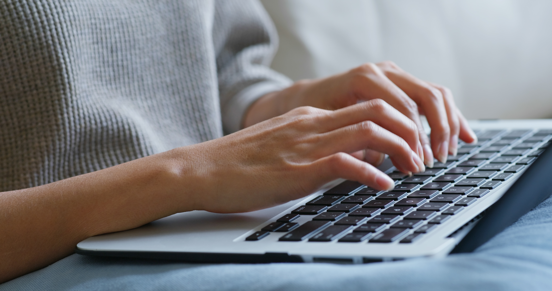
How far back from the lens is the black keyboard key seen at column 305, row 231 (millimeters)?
around 364 mm

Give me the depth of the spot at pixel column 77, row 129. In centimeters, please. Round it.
around 53 cm

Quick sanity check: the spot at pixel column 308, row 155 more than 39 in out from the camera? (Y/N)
N

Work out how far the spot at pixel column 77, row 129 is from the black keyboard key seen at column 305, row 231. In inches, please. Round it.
around 10 in

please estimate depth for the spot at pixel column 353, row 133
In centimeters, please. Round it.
around 41 cm

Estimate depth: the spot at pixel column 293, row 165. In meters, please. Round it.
around 0.41 m

